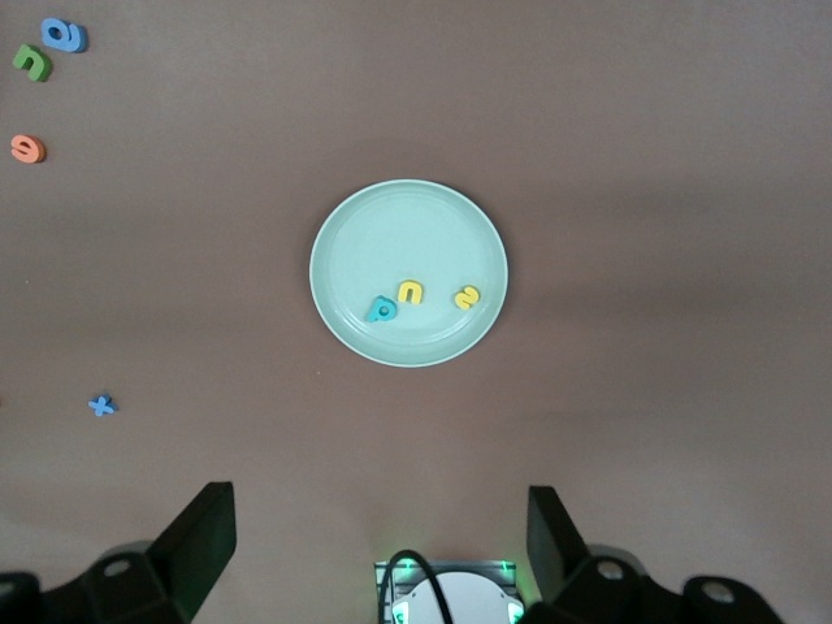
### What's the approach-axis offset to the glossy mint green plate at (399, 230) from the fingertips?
35.5 cm

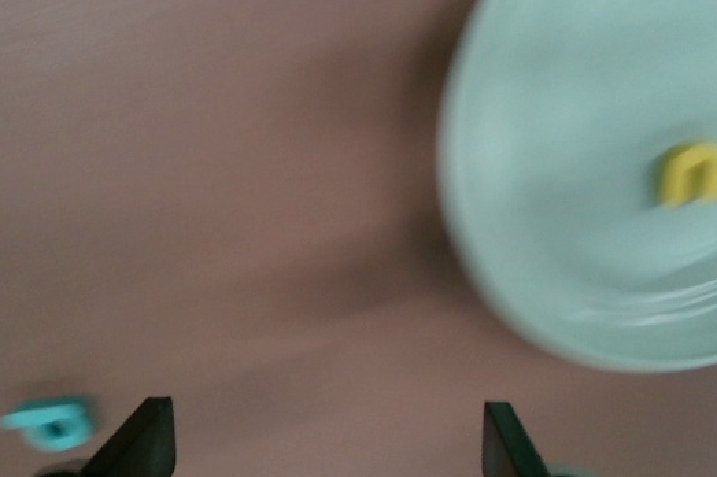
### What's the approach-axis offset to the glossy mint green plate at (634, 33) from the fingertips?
4.0 cm

